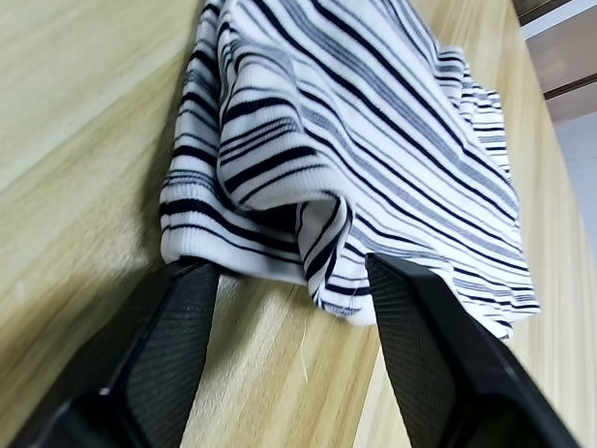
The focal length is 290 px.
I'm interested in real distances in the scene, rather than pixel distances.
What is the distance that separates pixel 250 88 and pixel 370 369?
0.414 feet

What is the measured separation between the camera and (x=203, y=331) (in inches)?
3.42

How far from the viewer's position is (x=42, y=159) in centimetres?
7.3

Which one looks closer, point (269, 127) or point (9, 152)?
point (9, 152)

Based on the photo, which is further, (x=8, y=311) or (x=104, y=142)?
(x=104, y=142)

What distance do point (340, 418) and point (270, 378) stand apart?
0.142 feet

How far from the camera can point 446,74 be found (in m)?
0.229

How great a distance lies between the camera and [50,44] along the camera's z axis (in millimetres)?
79

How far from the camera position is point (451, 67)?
0.232m

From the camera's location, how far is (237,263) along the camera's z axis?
9.4 cm

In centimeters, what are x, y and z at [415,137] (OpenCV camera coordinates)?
(7.0, -5.1, 18.0)

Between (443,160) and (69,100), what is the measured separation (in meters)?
0.197

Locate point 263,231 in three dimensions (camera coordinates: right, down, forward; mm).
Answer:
(-12, 3, 101)

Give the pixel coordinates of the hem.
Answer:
[271,216]

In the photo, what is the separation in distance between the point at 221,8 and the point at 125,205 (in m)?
0.078

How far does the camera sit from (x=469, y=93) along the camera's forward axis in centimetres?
26.3

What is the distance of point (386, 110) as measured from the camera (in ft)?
0.538

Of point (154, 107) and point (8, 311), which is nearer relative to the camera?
point (8, 311)
